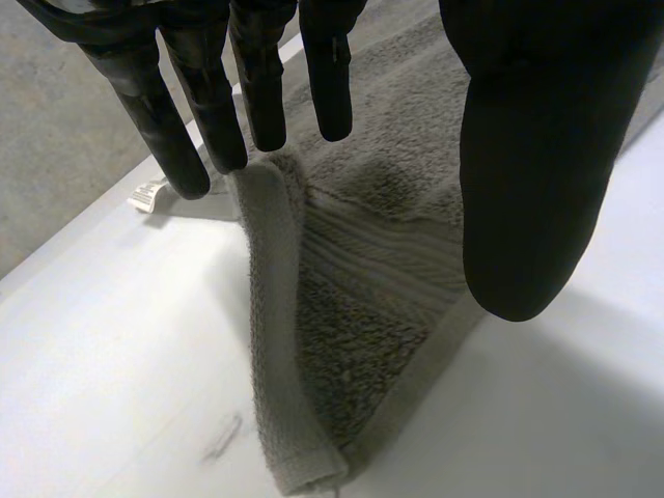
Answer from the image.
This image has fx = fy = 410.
Query: How far is point 157,329 from where the picture was taken in millimeters?
Result: Around 214 mm
Query: what is distance of point 434,481 to the camera
(Unit: millimeters)
Result: Around 93 mm
Query: I want to know how far point 28,175 is from the camera. (Unit: millimeters)
Result: Around 548 mm
Query: Please give distance of point 434,481 from point 335,481. (Unit: millimeters)
Result: Around 26 mm
Query: Which is closest to the camera between point 335,481 and point 642,408?
Result: Point 642,408
Query: Quick one: depth of point 457,371 in millimeters?
Result: Around 108 mm
